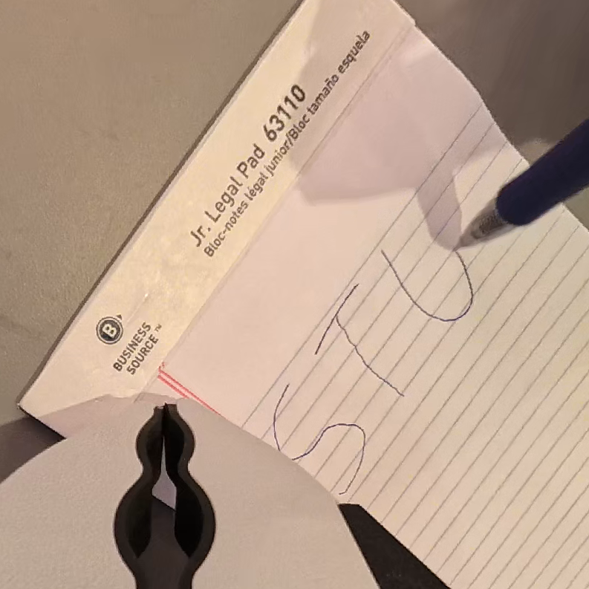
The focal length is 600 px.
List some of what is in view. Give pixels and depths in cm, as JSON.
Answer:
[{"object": "notepad", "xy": [537, 425], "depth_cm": 19.1}]

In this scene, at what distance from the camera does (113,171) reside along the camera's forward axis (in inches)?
5.57

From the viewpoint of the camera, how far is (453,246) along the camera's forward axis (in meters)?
0.179

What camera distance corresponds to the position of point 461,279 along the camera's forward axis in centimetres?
18.0

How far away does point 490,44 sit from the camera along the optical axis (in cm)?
18.3

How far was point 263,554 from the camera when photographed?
0.081 m

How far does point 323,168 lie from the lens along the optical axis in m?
0.163

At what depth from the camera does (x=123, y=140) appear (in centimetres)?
14.3
